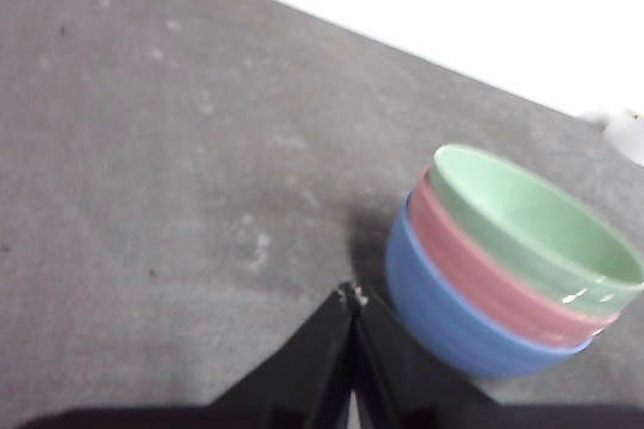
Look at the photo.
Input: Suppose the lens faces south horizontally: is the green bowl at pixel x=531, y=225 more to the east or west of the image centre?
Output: west
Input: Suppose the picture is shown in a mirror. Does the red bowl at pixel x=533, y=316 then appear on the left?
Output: yes
